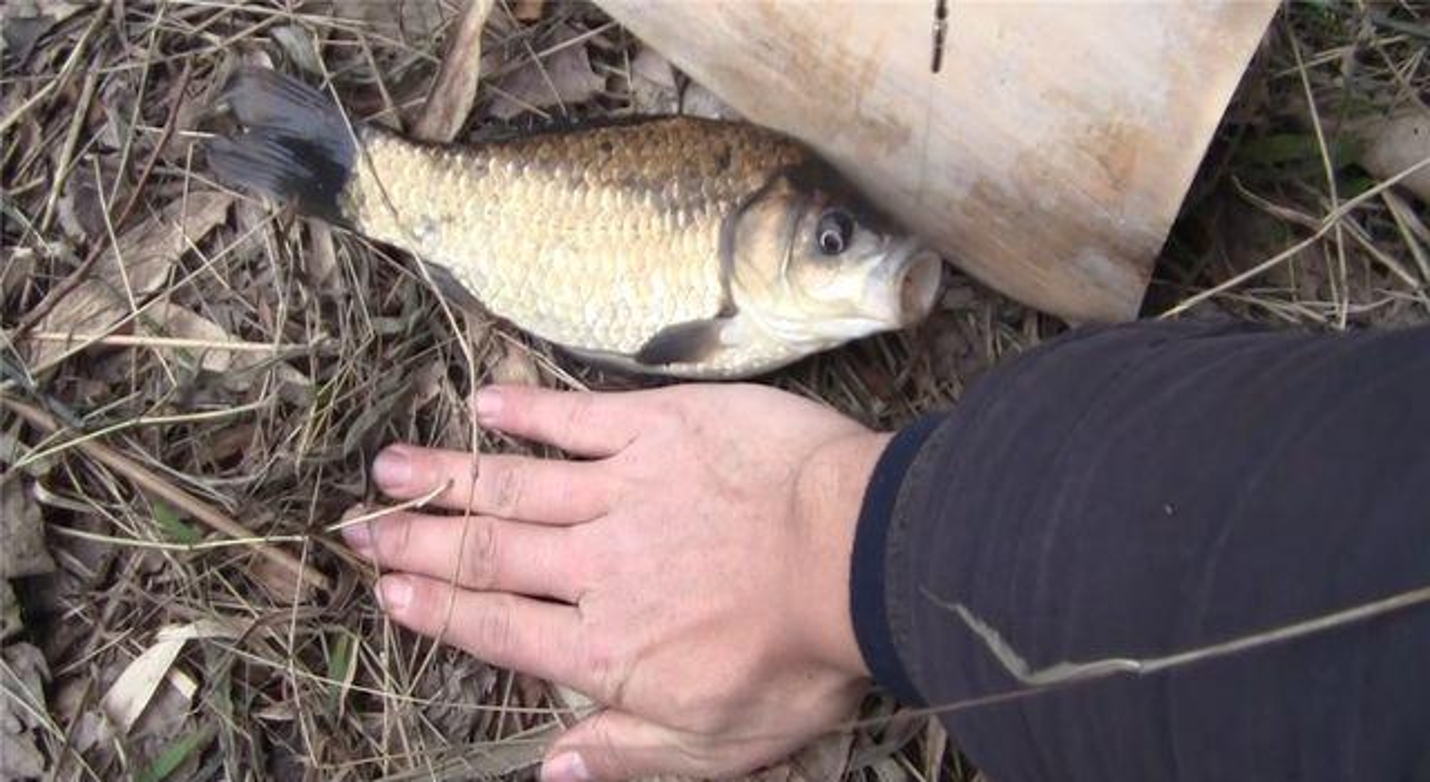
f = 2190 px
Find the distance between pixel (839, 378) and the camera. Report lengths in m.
0.869 m.

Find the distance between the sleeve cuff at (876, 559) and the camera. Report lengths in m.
0.759 m.

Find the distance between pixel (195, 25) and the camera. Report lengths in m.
0.895 m.

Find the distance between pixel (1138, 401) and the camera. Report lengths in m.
0.659 m.

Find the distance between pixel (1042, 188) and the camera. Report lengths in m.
0.814 m.

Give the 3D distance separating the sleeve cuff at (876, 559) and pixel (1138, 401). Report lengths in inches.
5.3 in.

